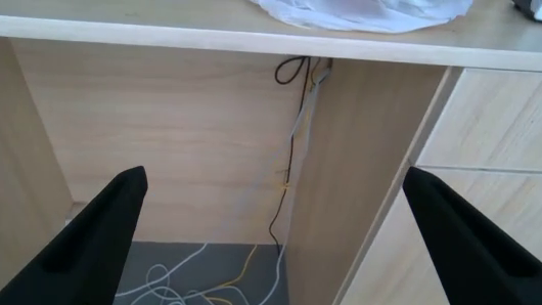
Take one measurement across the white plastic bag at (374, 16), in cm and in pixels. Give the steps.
Real span ≈ 18.6 cm
Edge pixels: (274, 16), (455, 16)
Span in the image = 455 − 274 = 181 px
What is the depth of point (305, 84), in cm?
87.0
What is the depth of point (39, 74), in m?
0.843
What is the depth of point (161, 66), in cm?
83.5
